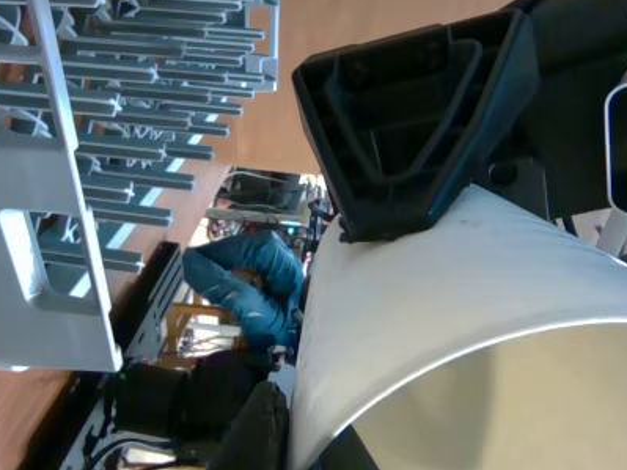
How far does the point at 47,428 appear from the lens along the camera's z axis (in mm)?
401

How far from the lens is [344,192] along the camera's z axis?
10.4 cm

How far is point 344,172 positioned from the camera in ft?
0.360

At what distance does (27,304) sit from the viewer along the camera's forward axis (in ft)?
0.855

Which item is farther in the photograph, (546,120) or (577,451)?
(546,120)

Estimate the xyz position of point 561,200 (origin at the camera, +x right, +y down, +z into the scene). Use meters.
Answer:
(0.086, -0.012, 0.181)

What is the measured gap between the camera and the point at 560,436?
111mm

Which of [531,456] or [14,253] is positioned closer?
[531,456]

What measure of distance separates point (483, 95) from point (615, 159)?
7.5 centimetres

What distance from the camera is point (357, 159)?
110mm

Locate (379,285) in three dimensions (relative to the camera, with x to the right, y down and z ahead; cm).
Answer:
(1.0, 0.8, 8.1)

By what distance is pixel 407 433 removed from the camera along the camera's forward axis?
12.4cm

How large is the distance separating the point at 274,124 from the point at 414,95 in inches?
31.98

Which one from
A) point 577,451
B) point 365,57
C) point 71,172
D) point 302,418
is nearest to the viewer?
point 302,418

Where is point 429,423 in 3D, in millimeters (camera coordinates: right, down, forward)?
(28, 45, 125)

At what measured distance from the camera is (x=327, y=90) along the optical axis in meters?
0.128

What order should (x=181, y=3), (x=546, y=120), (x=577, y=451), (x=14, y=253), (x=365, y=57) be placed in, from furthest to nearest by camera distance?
(x=181, y=3) → (x=14, y=253) → (x=546, y=120) → (x=365, y=57) → (x=577, y=451)

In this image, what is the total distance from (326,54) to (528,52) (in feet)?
0.170

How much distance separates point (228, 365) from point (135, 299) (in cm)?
15.6

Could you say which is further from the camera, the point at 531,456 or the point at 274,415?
the point at 531,456

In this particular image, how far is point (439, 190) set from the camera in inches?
3.66

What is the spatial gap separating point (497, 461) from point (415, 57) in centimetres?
10.0

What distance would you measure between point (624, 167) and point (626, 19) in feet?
0.238
